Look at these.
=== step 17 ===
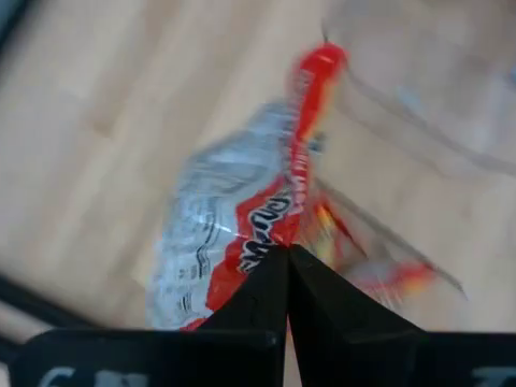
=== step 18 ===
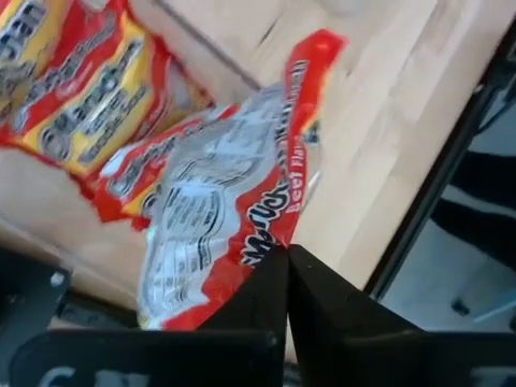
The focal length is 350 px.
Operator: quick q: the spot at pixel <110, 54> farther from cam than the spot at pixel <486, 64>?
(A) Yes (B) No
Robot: B
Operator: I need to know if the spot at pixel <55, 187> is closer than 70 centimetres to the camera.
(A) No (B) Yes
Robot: B
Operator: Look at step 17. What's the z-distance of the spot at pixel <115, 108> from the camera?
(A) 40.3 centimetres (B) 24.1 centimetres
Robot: A
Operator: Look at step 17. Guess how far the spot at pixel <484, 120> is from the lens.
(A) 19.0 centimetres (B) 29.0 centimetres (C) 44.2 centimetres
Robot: C
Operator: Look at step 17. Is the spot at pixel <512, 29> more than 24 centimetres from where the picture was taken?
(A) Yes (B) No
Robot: A
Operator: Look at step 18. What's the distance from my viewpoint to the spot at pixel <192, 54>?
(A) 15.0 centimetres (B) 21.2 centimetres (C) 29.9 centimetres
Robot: C
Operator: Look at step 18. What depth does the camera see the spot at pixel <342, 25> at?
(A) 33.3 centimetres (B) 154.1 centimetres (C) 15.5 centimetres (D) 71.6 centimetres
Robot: A
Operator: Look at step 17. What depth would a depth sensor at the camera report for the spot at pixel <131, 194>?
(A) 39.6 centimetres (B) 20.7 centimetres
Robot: A
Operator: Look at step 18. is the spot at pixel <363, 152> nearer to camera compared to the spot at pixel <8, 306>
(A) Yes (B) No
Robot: B
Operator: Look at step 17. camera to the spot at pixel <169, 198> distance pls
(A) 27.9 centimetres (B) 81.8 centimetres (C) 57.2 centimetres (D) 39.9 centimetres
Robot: D
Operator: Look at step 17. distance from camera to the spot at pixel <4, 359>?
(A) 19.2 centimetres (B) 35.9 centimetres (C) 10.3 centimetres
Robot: B
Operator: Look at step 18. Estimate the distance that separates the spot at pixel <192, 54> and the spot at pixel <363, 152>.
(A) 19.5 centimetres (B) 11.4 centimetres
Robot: A
